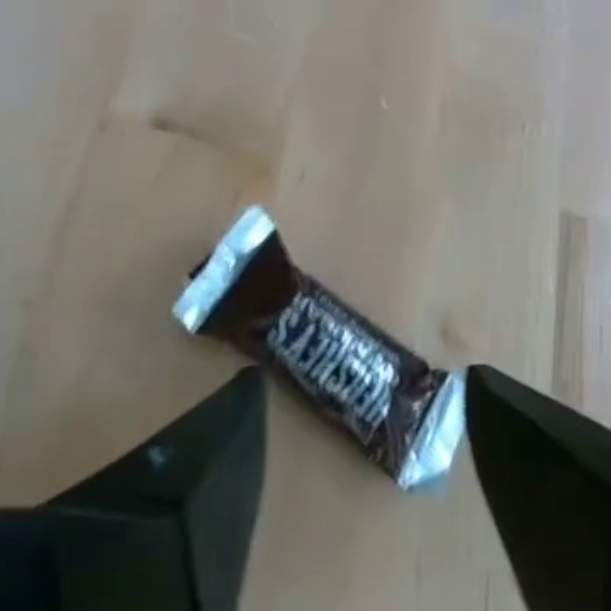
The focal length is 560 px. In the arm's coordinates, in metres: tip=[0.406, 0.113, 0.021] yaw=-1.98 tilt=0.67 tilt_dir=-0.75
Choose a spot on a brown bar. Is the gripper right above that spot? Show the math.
Brown bar: at (319, 362)
Where the gripper would land: (353, 404)
Offset right in the picture ≈ -0.008 m
Offset up in the picture ≈ 0.009 m
Picture right, in the arm's axes = (cos(yaw), sin(yaw)) = (cos(-1.98), sin(-1.98)) = (-0.398, -0.917)
Picture up, in the arm's axes = (-sin(yaw), cos(yaw)) = (0.917, -0.398)
Move = offset right × picture right + offset up × picture up = -0.008 × (-0.398, -0.917) + 0.009 × (0.917, -0.398) = (0.011, 0.004) m
Goal = tip + move = (0.406, 0.113) + (0.011, 0.004) = (0.417, 0.117) m
Distance to move = √(0.011² + 0.004²) = 0.012 m
Lined up (within 0.02 m)? 0.012 < 0.02, so yes
